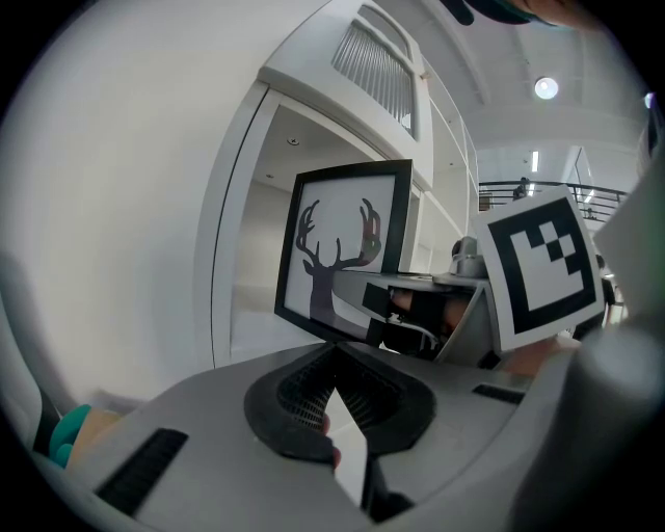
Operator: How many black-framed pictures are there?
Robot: One
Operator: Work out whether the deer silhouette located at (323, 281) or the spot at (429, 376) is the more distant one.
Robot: Looks like the deer silhouette located at (323, 281).
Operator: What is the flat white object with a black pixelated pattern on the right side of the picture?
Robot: A square fiducial marker
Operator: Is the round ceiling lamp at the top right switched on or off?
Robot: Switched on
